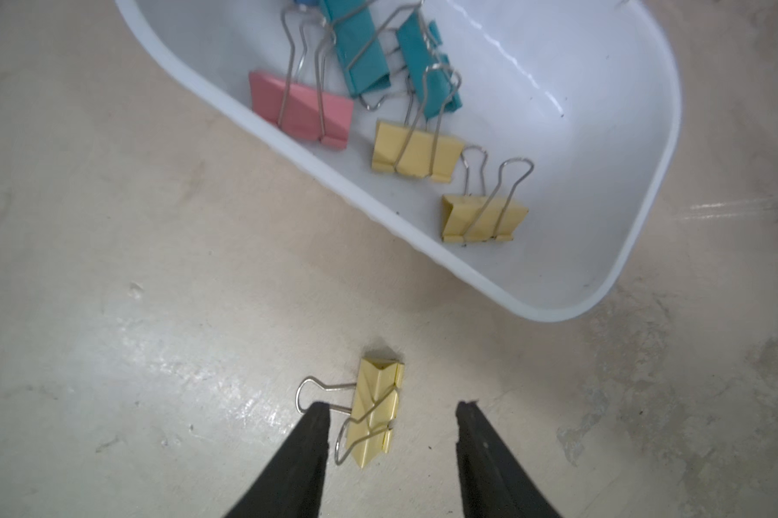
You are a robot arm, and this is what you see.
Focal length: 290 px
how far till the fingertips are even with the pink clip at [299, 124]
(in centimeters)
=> 11.1cm.
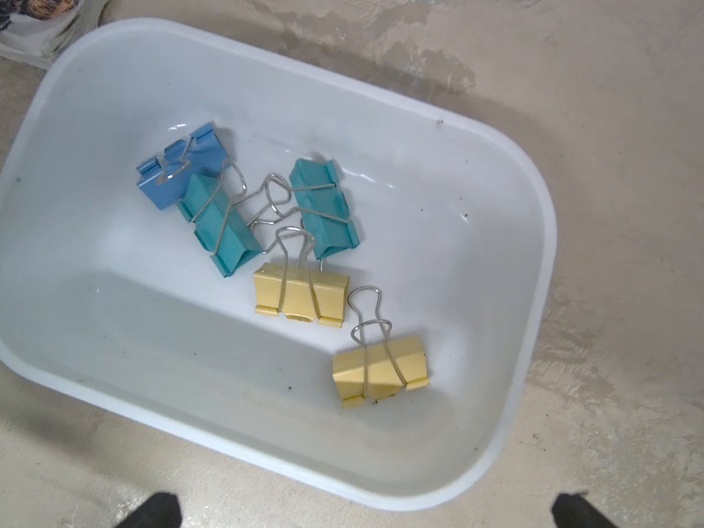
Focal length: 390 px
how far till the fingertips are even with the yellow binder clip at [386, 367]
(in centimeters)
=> 11.3cm.
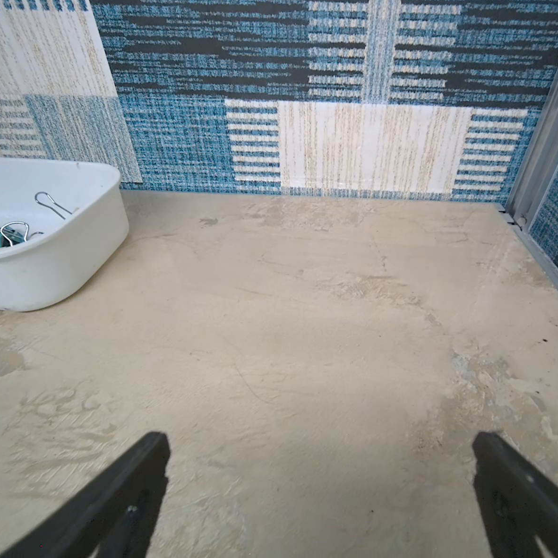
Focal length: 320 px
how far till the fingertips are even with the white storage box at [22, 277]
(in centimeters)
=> 15.8cm.
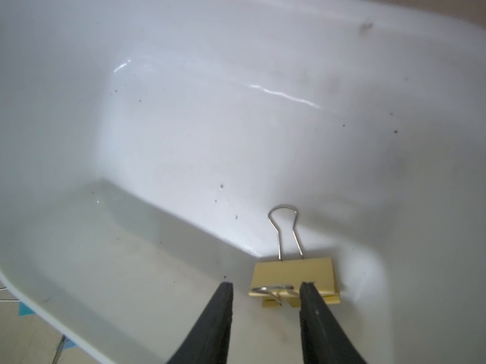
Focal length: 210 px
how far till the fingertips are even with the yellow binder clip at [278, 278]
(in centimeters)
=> 2.5cm.
